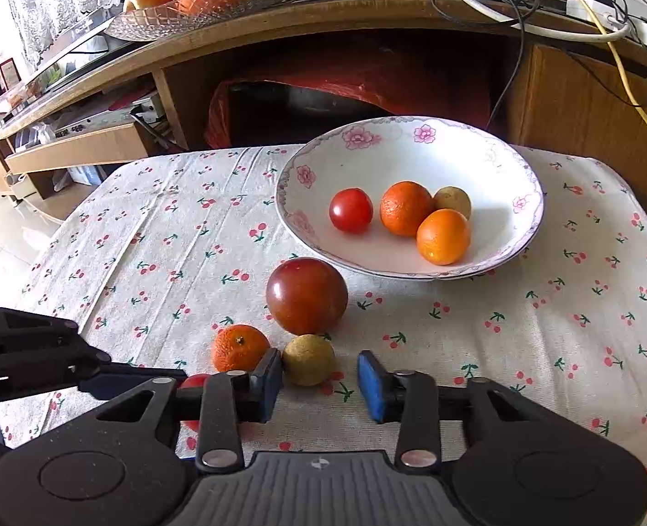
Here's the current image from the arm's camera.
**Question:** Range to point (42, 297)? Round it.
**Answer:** 23 cm

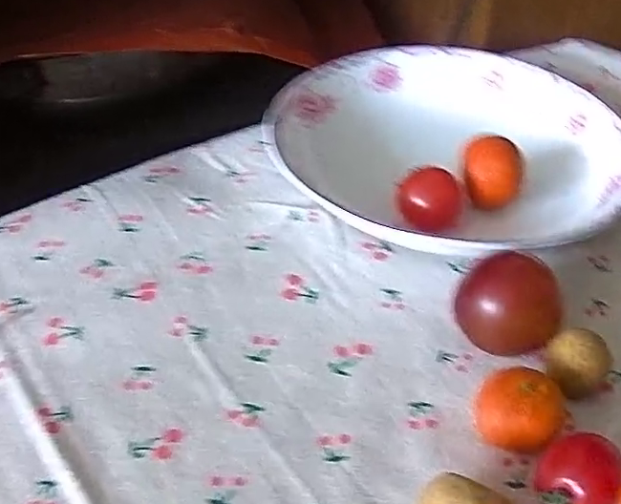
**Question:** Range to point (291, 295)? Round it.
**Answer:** 29 cm

